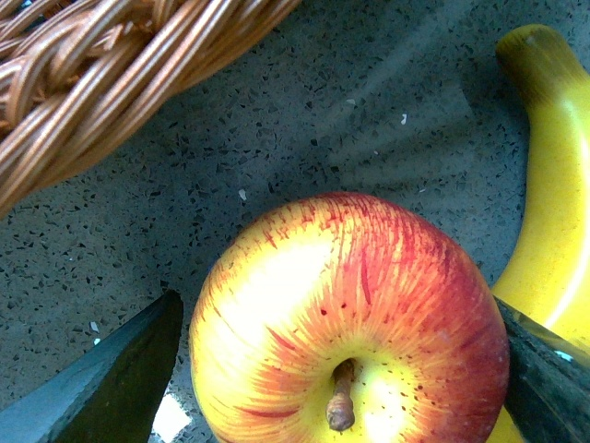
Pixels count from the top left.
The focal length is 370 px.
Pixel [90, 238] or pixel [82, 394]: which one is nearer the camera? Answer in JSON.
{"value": "pixel [82, 394]"}
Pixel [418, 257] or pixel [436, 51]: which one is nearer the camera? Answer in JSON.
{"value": "pixel [418, 257]"}
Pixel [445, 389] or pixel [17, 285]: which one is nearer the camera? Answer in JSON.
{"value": "pixel [445, 389]"}
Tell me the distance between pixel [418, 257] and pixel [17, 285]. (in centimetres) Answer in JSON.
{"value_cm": 12.8}
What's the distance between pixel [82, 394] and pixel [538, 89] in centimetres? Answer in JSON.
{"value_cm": 15.1}
